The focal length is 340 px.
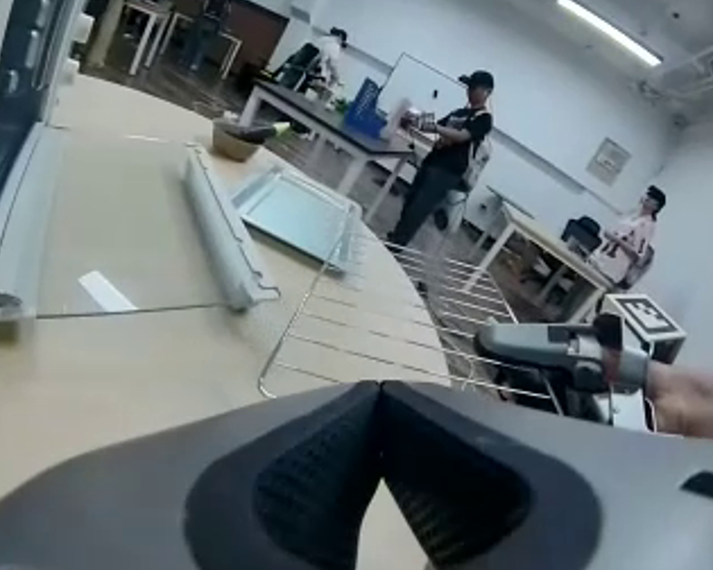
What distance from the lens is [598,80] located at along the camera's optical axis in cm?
334.0

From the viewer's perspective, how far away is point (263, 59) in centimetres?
426.8

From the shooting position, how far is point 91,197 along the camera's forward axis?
32.9cm

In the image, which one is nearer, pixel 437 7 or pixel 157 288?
pixel 157 288

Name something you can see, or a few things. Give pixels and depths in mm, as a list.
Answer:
- rack (376, 331): 447 mm

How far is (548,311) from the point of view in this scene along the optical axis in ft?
11.51

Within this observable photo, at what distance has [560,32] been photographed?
3.27 m

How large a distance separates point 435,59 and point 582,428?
4977mm

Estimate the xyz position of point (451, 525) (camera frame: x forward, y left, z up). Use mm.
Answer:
(85, -25, -67)

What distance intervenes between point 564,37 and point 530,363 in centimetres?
513.6

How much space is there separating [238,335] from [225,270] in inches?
2.85

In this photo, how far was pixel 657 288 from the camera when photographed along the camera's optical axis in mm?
2731

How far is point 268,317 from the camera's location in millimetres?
364

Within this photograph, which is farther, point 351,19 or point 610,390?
point 351,19

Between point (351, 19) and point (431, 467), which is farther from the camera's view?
point (351, 19)

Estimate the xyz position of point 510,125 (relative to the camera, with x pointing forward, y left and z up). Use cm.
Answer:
(391.7, -205.5, 207.1)

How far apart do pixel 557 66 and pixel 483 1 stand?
136.3 cm

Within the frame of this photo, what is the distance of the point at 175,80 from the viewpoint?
324.9 centimetres
